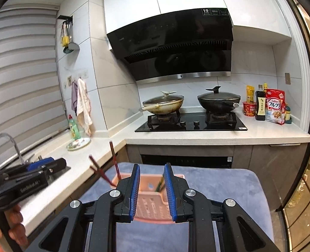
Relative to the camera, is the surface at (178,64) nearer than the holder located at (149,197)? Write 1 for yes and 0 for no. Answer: 0
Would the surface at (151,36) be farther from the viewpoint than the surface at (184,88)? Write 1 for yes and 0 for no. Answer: 0
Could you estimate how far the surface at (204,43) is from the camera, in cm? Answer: about 76.4 cm
